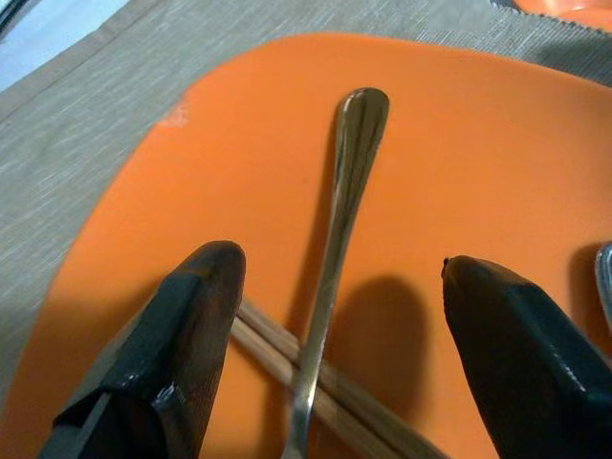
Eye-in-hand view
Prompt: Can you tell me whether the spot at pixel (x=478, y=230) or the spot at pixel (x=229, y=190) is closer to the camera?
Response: the spot at pixel (x=478, y=230)

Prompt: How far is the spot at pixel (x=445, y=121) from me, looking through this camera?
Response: 0.138 m

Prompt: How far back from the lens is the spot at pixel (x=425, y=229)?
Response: 0.122 m

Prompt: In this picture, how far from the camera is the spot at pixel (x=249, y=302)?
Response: 0.120 m

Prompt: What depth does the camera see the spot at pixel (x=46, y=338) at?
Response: 0.127 m

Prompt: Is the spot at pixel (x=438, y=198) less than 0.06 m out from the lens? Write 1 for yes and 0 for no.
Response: 0

